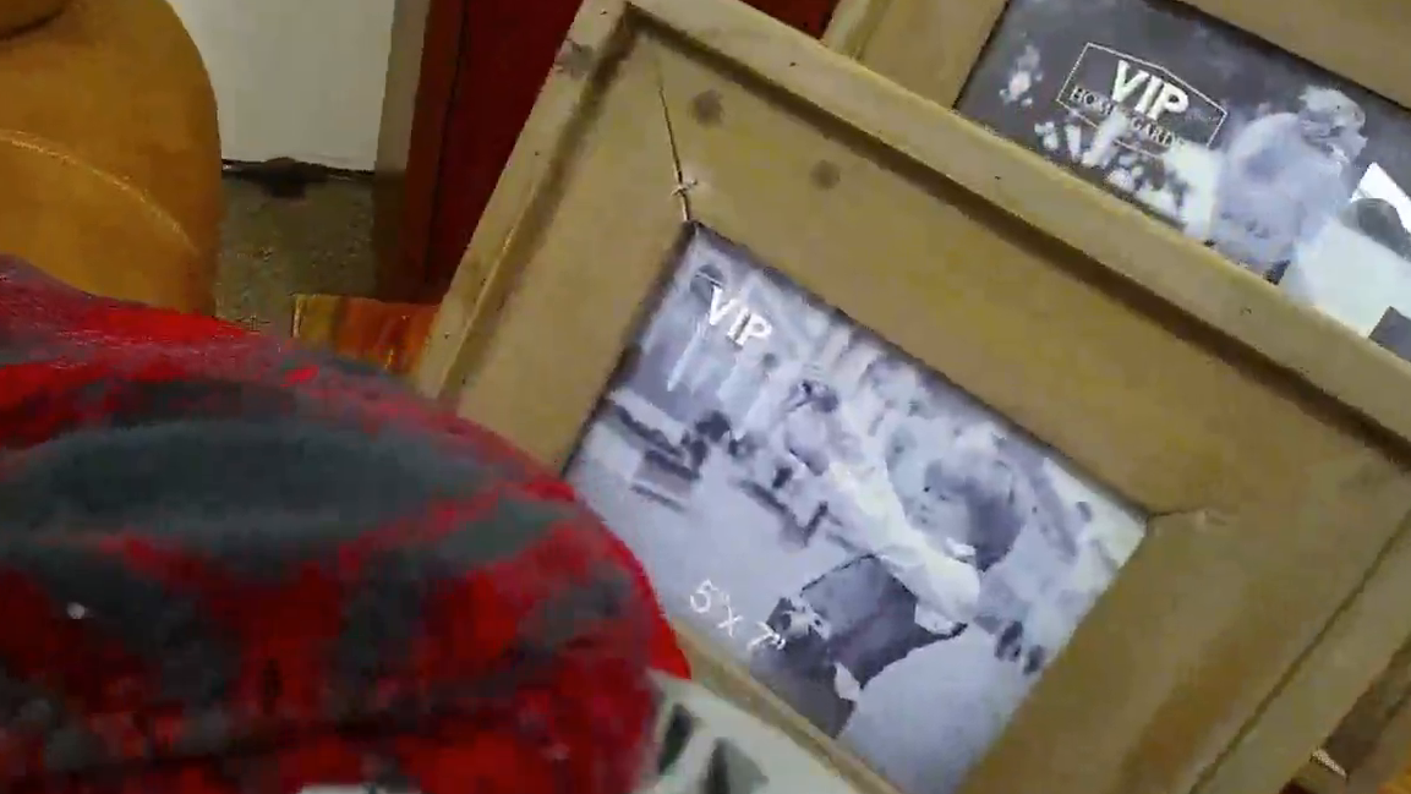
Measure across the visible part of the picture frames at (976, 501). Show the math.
Actual size ≈ 29.8 cm
Opposite edges: (482, 218), (1343, 712)
Size in pixels = √((1343 − 482)² + (712 − 218)²) = 993 px
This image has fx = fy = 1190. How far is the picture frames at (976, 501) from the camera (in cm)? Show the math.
Distance from the camera = focal length × actual size ÷ size in pixels = 1190 × 29.8 ÷ 993 = 35.7 cm
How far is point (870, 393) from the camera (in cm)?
35.9
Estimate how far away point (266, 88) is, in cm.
179.2
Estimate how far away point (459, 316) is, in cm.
42.6
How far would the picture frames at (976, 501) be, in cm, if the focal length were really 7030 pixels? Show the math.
Distance from the camera = focal length × actual size ÷ size in pixels = 7030 × 29.8 ÷ 993 = 211.0 cm
